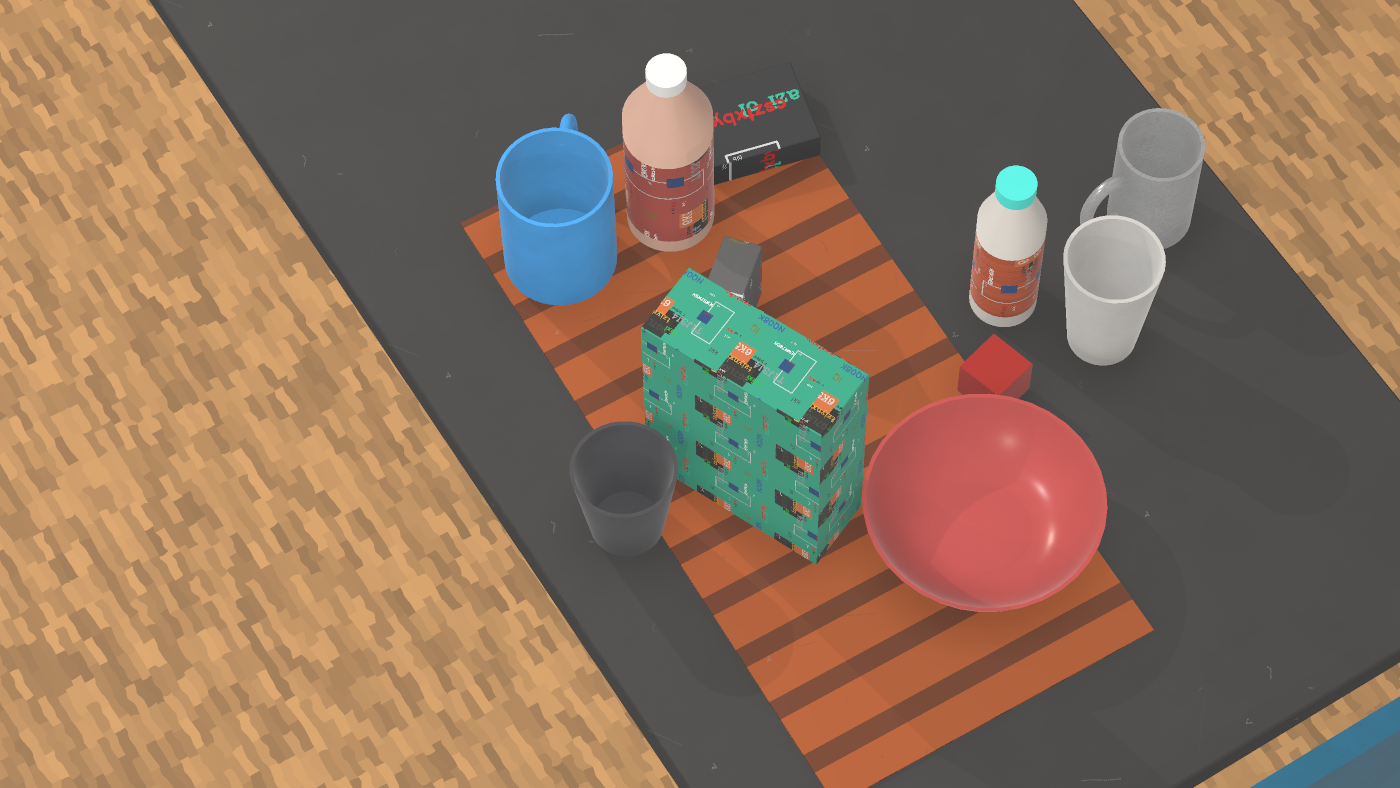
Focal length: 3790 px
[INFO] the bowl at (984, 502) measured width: 0.6 ft
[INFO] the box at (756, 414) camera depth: 8.7 ft
